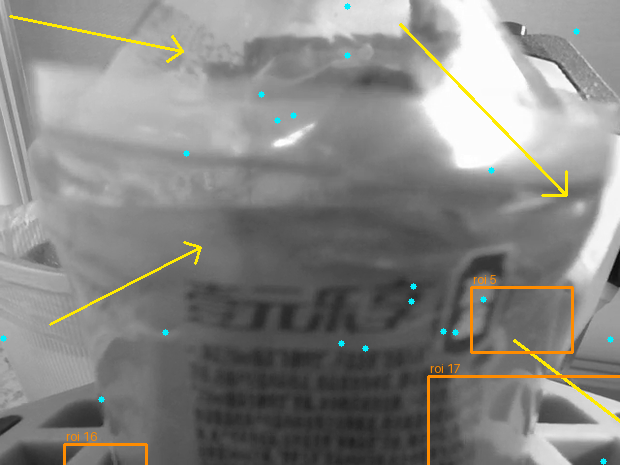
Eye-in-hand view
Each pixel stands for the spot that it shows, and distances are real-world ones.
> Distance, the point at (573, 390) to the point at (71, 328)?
About 41.2 centimeters, straight-line.
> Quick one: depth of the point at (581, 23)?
Somewhere near 56.8 centimeters.
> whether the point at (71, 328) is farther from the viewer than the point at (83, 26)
nope
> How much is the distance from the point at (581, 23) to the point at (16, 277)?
The distance is about 79.9 centimeters.
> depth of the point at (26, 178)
I'd say 73.7 centimeters.
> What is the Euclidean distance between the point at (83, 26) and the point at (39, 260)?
They're about 44.2 centimeters apart.
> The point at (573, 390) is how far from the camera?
That's 7.0 centimeters.
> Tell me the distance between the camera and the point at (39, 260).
I'd estimate 46.8 centimeters.
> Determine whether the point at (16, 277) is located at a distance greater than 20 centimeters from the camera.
yep
